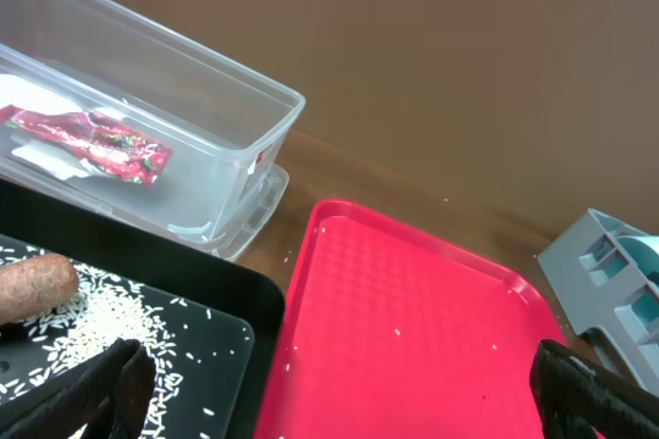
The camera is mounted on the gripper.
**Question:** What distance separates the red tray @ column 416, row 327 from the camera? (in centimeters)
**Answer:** About 36.2 centimetres.

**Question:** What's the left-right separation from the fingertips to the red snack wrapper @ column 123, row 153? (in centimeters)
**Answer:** It comes to 16.2 centimetres to the left.

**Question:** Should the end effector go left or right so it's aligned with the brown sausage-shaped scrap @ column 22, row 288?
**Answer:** For the brown sausage-shaped scrap @ column 22, row 288, it's left.

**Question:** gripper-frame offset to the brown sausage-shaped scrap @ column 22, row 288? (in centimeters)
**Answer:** Go 17.1 centimetres to the left, 5.3 centimetres down and 10.1 centimetres forward.

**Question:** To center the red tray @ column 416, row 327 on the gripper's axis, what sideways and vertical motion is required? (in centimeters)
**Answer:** To center the red tray @ column 416, row 327 on the tool axis, the gripper moves 6.8 centimetres to the right and 17.4 centimetres down.

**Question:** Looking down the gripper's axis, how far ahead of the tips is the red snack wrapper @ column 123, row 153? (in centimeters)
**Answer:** Roughly 21.4 centimetres.

